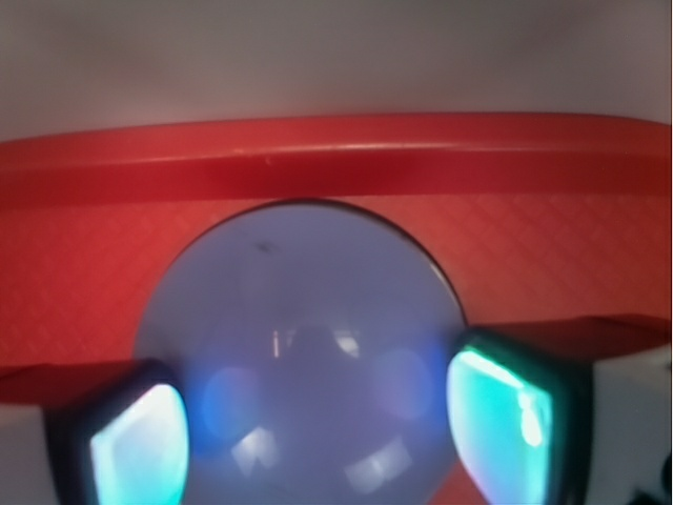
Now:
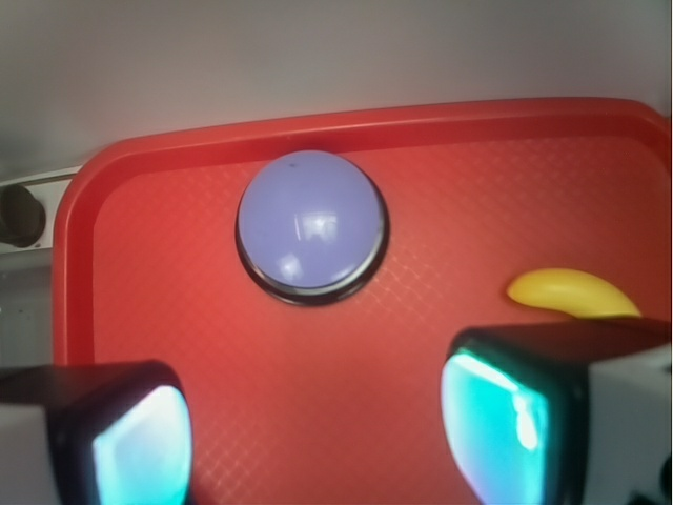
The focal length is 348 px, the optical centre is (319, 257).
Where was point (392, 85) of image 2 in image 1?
[509, 65]
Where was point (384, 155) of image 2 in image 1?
[458, 206]
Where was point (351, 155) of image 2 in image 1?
[394, 201]
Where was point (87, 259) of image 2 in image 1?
out of view
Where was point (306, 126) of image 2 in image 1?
[307, 139]
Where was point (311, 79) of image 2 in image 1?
[327, 30]
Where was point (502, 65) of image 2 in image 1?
out of view
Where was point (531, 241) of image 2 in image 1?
out of view
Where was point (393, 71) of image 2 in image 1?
[527, 29]
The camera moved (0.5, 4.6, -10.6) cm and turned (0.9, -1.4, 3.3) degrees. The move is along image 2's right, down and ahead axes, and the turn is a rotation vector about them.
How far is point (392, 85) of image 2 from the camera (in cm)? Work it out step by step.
Match in image 1: (509, 65)
Lens distortion: too large to triangulate
Estimated depth ≈ 18.3 cm
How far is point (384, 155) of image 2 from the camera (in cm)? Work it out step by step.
Match in image 1: (458, 206)
Lens distortion: small
Corrected for the turn = (458, 206) rotated by (-0.9, 1.4, -3.3) degrees = (465, 203)
Disparity in x = 465 - 384 = 81 px
Pixels from centre = 465 - 319 = 146 px
Depth = (focal length * move right - pixels from centre * move ahead) / disparity = (348 * 0.5 - 146 * (-10.6)) / 81 = (174 - (-1547.6)) / 81 = 1721.6 / 81 = 21.3 cm
